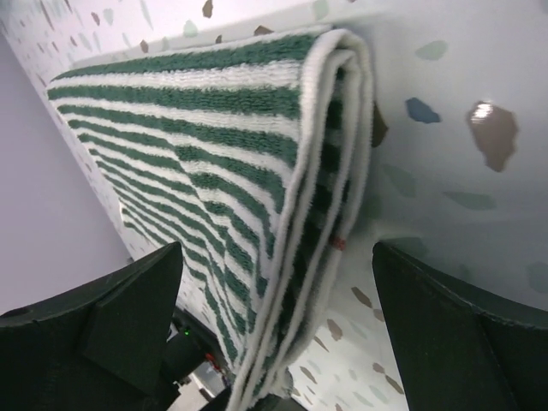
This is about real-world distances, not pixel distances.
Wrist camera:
The spot at pixel (505, 209) lies at a distance from the spot at pixel (332, 167) of about 5.5 centimetres.
From the camera's viewpoint, the farther of the spot at pixel (505, 209) and the spot at pixel (41, 355) is the spot at pixel (505, 209).
The spot at pixel (45, 306) is at a depth of 7.9 centimetres.
The z-distance from the camera to the spot at pixel (499, 104) is 8.8 centimetres.
